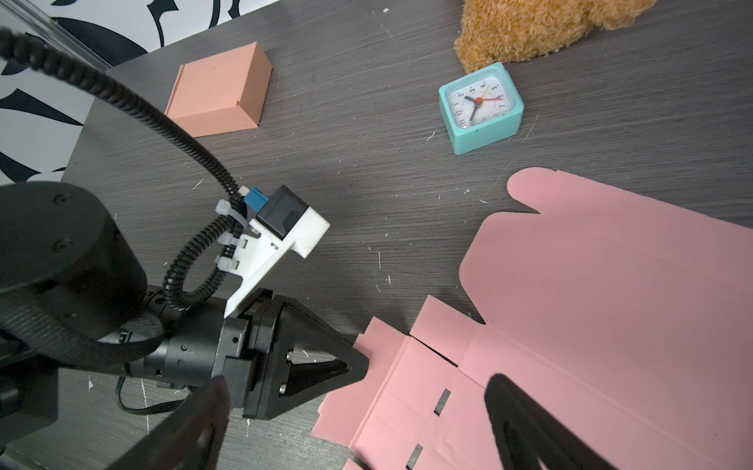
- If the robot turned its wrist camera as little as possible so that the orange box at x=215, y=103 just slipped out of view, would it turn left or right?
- right
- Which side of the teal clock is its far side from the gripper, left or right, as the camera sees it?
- right
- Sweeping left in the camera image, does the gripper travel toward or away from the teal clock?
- away from
